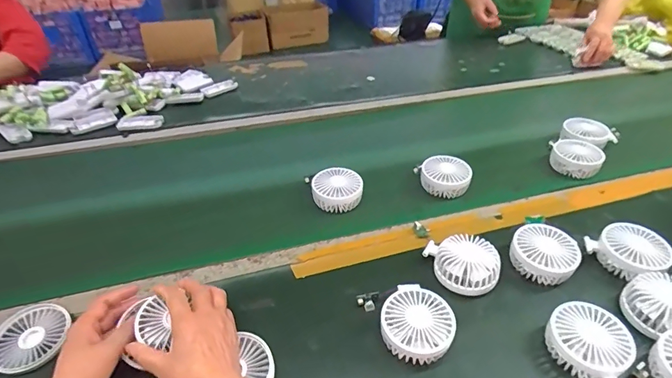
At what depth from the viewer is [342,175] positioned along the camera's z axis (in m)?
0.735

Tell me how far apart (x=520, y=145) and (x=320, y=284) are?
1.821 ft

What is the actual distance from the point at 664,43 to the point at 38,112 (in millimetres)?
1828

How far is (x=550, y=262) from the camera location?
0.568 m

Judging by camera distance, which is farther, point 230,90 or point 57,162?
point 230,90

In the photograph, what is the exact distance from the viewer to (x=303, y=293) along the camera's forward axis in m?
0.584

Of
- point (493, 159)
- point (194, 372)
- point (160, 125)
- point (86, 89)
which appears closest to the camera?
point (194, 372)

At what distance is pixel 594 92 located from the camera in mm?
1101

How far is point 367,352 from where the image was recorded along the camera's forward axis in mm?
519

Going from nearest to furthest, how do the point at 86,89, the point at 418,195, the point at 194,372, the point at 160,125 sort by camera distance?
the point at 194,372, the point at 418,195, the point at 160,125, the point at 86,89

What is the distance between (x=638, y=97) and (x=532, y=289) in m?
0.871

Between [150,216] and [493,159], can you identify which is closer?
[150,216]

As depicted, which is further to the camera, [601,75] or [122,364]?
[601,75]

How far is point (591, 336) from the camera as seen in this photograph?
483mm

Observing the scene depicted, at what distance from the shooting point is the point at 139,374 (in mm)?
480

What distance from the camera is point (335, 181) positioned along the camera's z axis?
72.3 cm

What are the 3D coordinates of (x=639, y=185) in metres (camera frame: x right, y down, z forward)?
(0.561, -0.006, 0.756)

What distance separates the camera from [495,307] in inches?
22.29

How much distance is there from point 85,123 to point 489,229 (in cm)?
93.5

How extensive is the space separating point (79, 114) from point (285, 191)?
624 millimetres

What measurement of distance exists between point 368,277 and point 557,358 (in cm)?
25.8

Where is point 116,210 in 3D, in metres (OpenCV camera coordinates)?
(-0.407, 0.040, 0.758)

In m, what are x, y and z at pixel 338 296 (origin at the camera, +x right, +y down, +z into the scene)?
(0.004, 0.152, 0.576)
